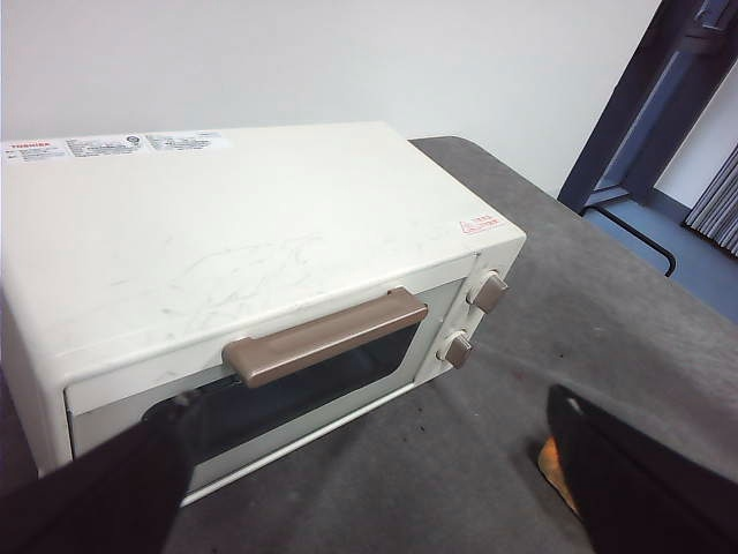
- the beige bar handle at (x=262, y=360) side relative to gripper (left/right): left
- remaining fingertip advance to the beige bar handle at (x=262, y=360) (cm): 14.0
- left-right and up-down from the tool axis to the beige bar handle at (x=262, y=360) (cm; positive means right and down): -6.2, 6.8
